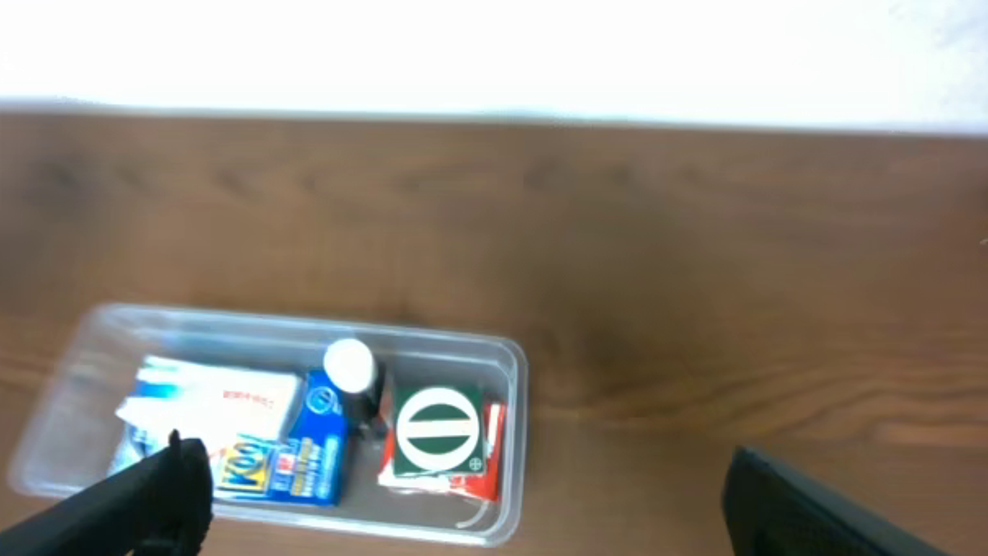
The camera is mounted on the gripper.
Prompt: what's the forward distance to the container @ (70, 439) from the fingertips along the gripper's pointing direction
Use centimeters.
Response: 22.3 cm

Prompt: Which way to the container @ (70, 439) from the tool tip, left or right?
Response: left

